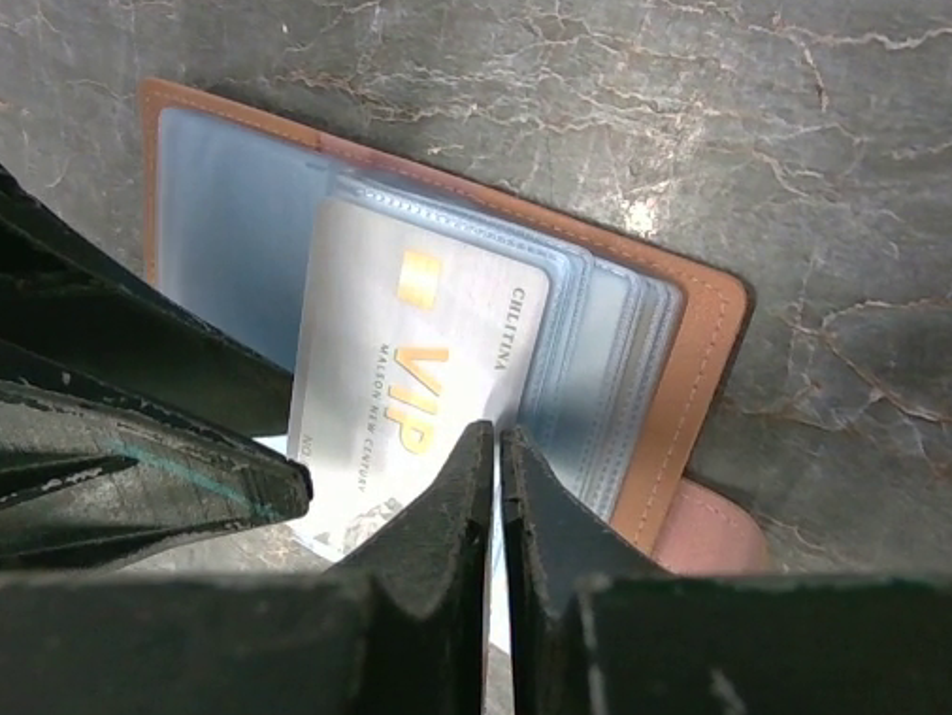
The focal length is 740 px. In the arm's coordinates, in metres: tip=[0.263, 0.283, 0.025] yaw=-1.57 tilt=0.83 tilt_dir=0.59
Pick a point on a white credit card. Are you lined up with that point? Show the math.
White credit card: pixel (419, 331)
Spot straight below the gripper: (531, 420)
Offset right in the picture ≈ -0.022 m
Offset up in the picture ≈ 0.020 m
Picture right, in the arm's axes = (cos(yaw), sin(yaw)) = (cos(-1.57), sin(-1.57)) = (0.001, -1.000)
Picture up, in the arm's axes = (-sin(yaw), cos(yaw)) = (1.000, 0.001)
Move = offset right × picture right + offset up × picture up = -0.022 × (0.001, -1.000) + 0.020 × (1.000, 0.001) = (0.020, 0.022) m
Target = tip + move = (0.263, 0.283) + (0.020, 0.022) = (0.283, 0.305) m
Length of the move = √(0.020² + 0.022²) = 0.030 m
Lined up (within 0.02 m)? 0.030 ≥ 0.02, so no
